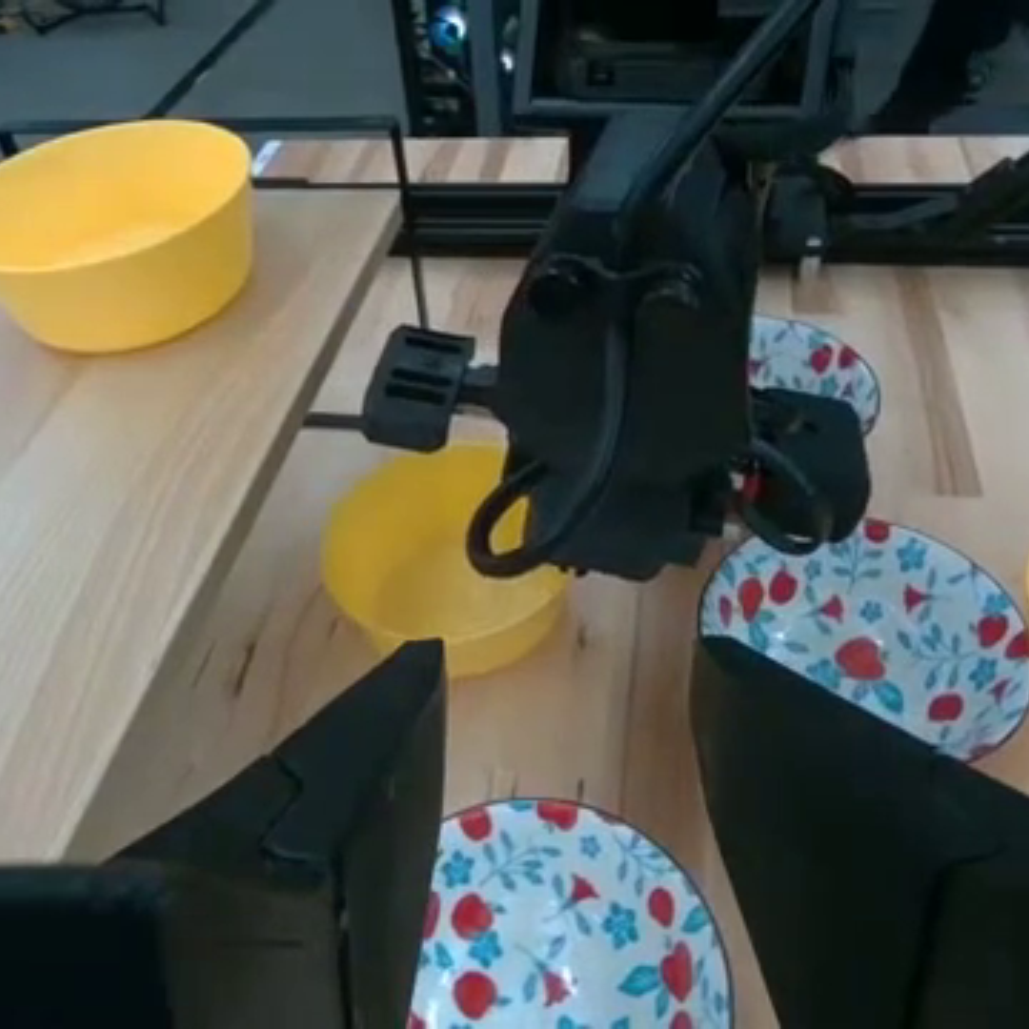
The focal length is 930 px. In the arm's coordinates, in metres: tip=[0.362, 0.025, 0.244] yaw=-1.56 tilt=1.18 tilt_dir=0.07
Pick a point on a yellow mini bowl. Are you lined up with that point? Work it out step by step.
Yellow mini bowl: pixel (407, 587)
Where the gripper would land if lowered straight down: (620, 1013)
Gap right in the picture ~ -0.086 m
Gap up in the picture ~ 0.244 m
Picture right, in the arm's axes = (cos(yaw), sin(yaw)) = (cos(-1.56), sin(-1.56)) = (0.011, -1.000)
Picture up, in the arm's axes = (-sin(yaw), cos(yaw)) = (1.000, 0.011)
Move = gap right * picture right + gap up * picture up = -0.086 * (0.011, -1.000) + 0.244 * (1.000, 0.011) = (0.243, 0.089) m
Target = tip + move = (0.362, 0.025) + (0.243, 0.089) = (0.605, 0.114) m
Length of the move = sqrt(0.243**2 + 0.089**2) = 0.259 m
Lined up (within 0.02 m)? 0.259 >= 0.02, so no
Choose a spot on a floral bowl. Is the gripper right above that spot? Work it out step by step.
Floral bowl: pixel (801, 358)
Where the gripper would land if lowered straight down: (620, 1013)
Gap right in the picture ~ 0.124 m
Gap up in the picture ~ 0.347 m
Picture right, in the arm's axes = (cos(yaw), sin(yaw)) = (cos(-1.56), sin(-1.56)) = (0.011, -1.000)
Picture up, in the arm's axes = (-sin(yaw), cos(yaw)) = (1.000, 0.011)
Move = gap right * picture right + gap up * picture up = 0.124 * (0.011, -1.000) + 0.347 * (1.000, 0.011) = (0.348, -0.120) m
Target = tip + move = (0.362, 0.025) + (0.348, -0.120) = (0.710, -0.095) m
Length of the move = sqrt(0.348**2 + (-0.120)**2) = 0.368 m
Lined up (within 0.02 m)? 0.368 >= 0.02, so no
